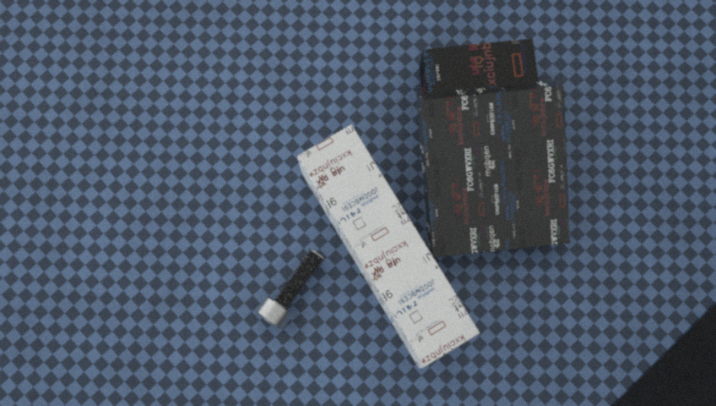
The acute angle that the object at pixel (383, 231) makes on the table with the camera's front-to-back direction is 31°.
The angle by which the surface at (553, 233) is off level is 26°.
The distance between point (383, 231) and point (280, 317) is 5.1 in.
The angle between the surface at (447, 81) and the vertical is 90°.
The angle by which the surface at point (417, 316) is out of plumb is 90°.
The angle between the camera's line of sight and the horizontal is 80°.
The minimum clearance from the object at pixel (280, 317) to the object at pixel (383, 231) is 0.9 in.
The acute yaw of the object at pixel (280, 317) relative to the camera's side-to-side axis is 54°.
